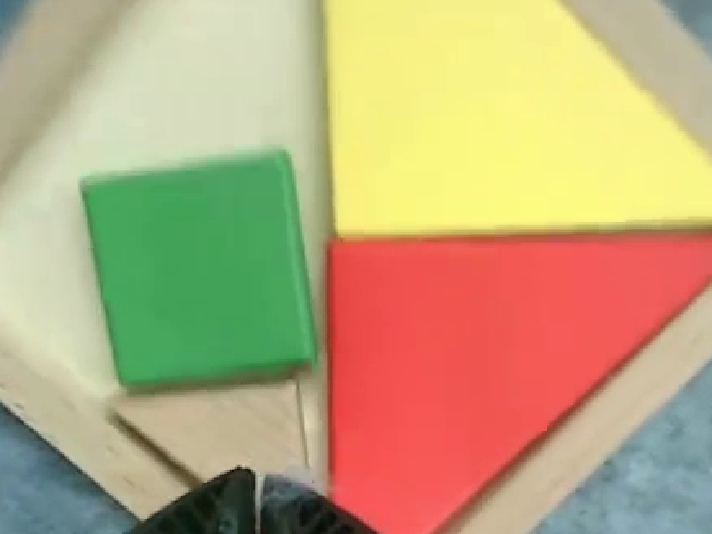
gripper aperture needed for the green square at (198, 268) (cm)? About 3.5 cm, judging by the image.
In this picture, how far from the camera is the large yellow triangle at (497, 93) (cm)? Maybe 11.6 cm.
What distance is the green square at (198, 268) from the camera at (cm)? Maybe 12.3 cm.
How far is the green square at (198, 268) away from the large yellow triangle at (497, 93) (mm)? That's roughly 56 mm.
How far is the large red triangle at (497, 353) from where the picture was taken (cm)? 12.5 cm, roughly.
